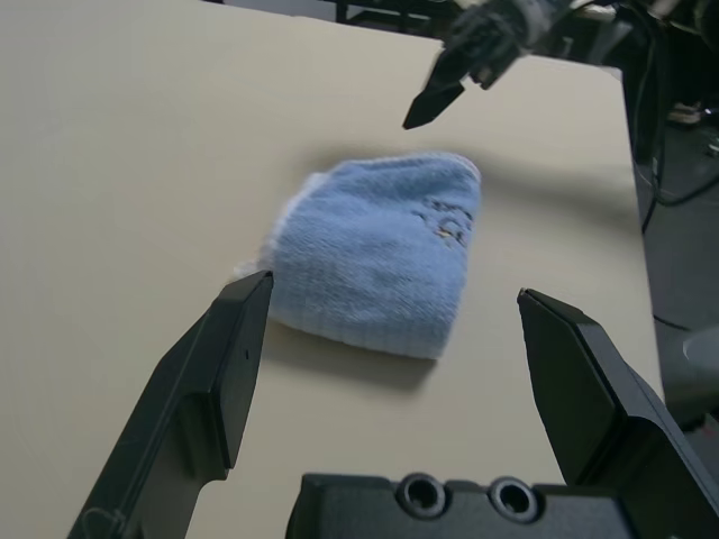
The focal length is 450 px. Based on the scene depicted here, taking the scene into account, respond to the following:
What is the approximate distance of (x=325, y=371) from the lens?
0.263 m

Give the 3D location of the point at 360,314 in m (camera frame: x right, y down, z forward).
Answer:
(0.000, 0.024, 0.257)

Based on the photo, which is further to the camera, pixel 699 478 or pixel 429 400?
pixel 429 400

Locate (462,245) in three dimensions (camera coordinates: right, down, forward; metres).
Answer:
(0.068, -0.018, 0.292)

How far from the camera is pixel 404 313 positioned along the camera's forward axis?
0.255 m

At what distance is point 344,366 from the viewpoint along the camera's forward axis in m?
0.265

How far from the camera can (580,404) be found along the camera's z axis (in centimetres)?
9.1

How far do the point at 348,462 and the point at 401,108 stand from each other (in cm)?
40.7

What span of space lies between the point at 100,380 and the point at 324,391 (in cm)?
12.7

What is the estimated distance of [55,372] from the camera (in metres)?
0.252

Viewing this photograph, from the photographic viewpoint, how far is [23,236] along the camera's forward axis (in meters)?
0.330

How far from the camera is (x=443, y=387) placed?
255 mm

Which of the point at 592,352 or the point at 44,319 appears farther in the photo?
the point at 44,319

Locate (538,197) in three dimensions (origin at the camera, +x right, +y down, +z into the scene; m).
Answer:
(0.162, -0.069, 0.400)

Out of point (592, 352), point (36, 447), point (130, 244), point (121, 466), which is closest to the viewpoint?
point (121, 466)

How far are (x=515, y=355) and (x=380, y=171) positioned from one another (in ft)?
0.530

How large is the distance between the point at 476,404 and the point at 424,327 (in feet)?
0.169

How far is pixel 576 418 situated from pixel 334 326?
179mm

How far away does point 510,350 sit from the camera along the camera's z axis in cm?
27.1

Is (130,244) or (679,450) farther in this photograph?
(130,244)

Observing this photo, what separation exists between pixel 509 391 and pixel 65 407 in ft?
0.801

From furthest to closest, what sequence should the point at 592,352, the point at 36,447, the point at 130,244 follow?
the point at 130,244
the point at 36,447
the point at 592,352

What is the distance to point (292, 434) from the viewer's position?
0.770ft
